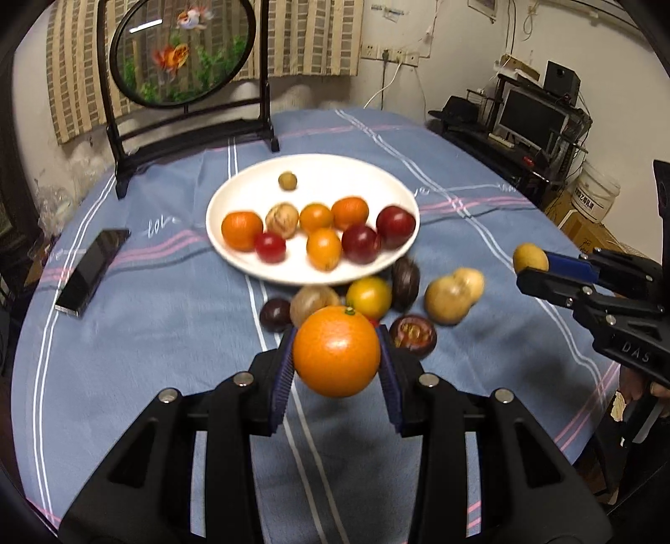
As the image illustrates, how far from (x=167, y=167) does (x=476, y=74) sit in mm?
1688

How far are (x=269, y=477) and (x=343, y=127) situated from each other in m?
0.649

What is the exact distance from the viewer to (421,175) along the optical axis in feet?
1.362

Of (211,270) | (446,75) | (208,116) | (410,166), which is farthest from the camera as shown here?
(446,75)

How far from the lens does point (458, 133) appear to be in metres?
1.135

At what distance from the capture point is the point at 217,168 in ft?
1.371

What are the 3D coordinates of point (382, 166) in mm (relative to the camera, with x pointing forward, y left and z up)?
(428, -84, 176)

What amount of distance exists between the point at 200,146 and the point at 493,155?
1.172 meters

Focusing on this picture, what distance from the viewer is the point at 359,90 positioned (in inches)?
41.51

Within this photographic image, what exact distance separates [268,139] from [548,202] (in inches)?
50.58

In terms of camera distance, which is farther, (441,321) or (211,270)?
(211,270)

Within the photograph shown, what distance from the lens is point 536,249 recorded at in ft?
0.426

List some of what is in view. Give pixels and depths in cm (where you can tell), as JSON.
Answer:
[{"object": "framed goldfish screen", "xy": [184, 55]}, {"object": "black phone", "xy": [93, 271]}, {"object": "white plate", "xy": [310, 172], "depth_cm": 37.7}, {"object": "monitor", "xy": [532, 117], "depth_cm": 94.2}]

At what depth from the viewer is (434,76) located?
107.9 centimetres

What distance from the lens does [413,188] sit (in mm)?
384

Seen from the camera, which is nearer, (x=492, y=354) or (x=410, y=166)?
(x=492, y=354)

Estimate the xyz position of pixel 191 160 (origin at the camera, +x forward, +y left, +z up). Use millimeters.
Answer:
(444, 298, 220)

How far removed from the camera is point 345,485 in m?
0.129
